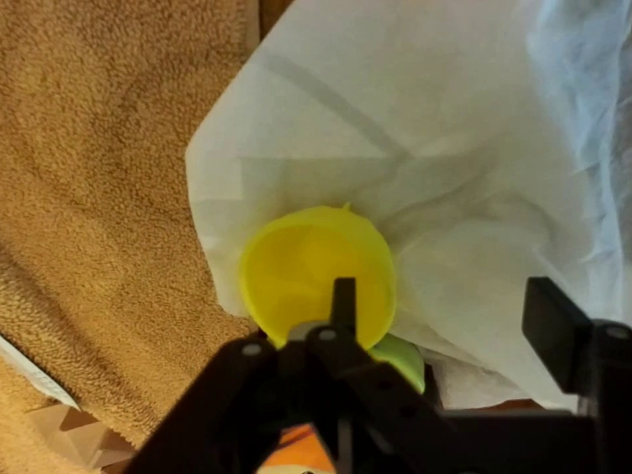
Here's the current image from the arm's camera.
<question>As seen in the photo, which lies farther from the camera: the point at (x=604, y=434) or the thin crinkled white sheet at (x=457, y=184)?</question>
<answer>The thin crinkled white sheet at (x=457, y=184).</answer>
<question>Checking: how far is the yellow cup at (x=313, y=257) from my camera right now?</question>
<answer>~17.8 centimetres.</answer>
<question>What's the z-distance of the point at (x=156, y=314) from the camera?</question>
<answer>~24.8 centimetres.</answer>
<question>How far away from the viewer does the point at (x=388, y=143) sit?</question>
<answer>~17.3 centimetres.</answer>
<question>From the viewpoint of this shot, is the point at (x=22, y=284) under 59 centimetres away? Answer yes or no.</question>
<answer>Yes.</answer>
<question>Please tell me the depth of the point at (x=297, y=162) as seen from the camera.</question>
<answer>~18.3 centimetres.</answer>
<question>Could you tell me how far apart the yellow cup at (x=313, y=257) and the thin crinkled white sheet at (x=457, y=184) really are?</question>
<answer>~6.0 centimetres.</answer>
<question>Tell me which of the point at (x=76, y=142) and the point at (x=467, y=211) is more distant from the lens.</question>
<answer>The point at (x=76, y=142).</answer>
